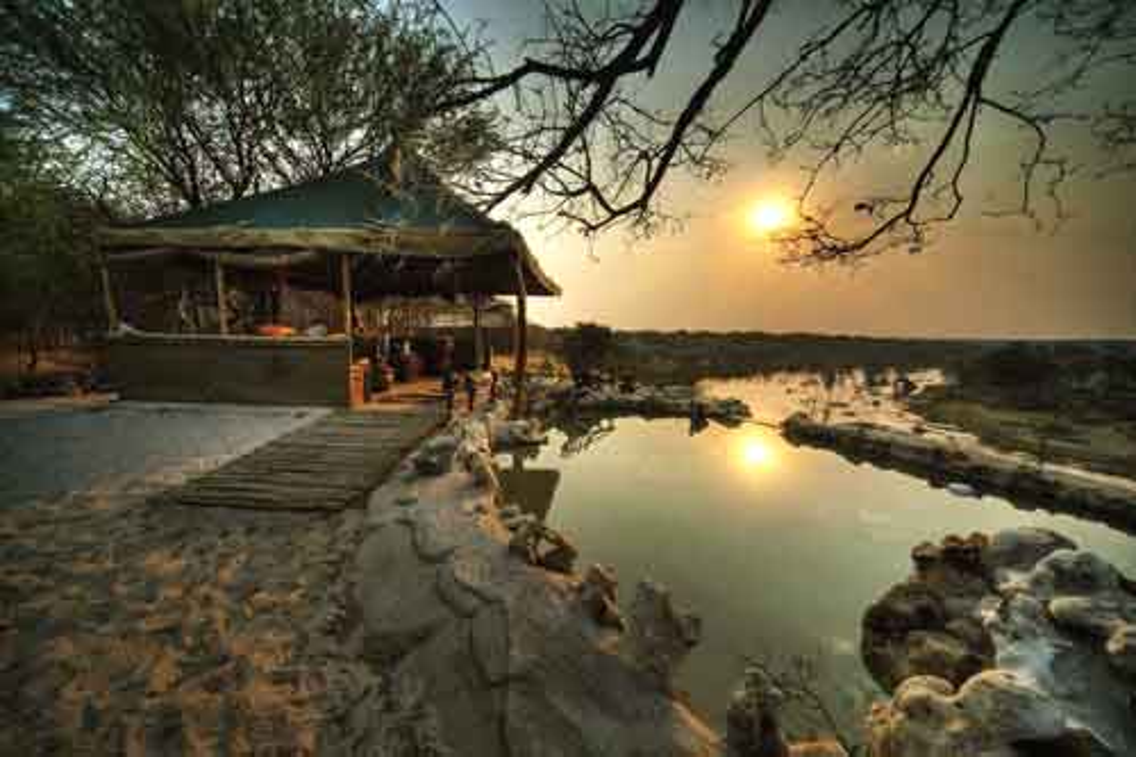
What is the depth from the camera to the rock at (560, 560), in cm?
271.4
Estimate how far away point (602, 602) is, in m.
2.258
